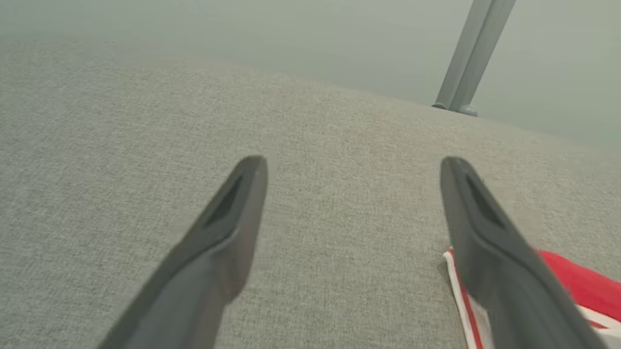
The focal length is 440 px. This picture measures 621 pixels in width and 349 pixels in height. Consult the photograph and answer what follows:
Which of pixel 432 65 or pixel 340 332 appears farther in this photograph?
pixel 432 65

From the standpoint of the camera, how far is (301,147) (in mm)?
329

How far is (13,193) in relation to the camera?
0.245 m

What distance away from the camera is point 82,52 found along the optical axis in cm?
39.2

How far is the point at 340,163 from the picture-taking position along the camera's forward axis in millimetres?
322

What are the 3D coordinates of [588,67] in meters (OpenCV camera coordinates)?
(0.455, -0.174, 0.667)

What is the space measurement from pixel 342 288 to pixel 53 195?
16.7 cm

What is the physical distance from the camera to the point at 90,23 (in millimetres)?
696

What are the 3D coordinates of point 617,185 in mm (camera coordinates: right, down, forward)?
(285, 11, 383)

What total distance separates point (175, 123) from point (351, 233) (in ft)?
0.508

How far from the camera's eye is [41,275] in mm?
209

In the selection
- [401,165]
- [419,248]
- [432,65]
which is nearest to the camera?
[419,248]

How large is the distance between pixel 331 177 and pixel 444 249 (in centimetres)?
8.9

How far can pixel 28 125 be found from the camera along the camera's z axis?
293 millimetres

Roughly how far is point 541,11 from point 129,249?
0.657 meters

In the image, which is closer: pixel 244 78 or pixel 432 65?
pixel 244 78

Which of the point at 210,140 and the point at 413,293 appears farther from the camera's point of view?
the point at 210,140

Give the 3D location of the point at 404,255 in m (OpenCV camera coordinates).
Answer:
(0.057, 0.048, 0.260)

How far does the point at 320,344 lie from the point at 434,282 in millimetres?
79

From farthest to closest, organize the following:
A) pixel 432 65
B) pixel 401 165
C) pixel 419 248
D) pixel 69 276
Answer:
pixel 432 65
pixel 401 165
pixel 419 248
pixel 69 276

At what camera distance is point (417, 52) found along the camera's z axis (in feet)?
2.223

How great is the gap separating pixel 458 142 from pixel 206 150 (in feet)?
0.724

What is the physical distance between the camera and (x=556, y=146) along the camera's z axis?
16.75 inches
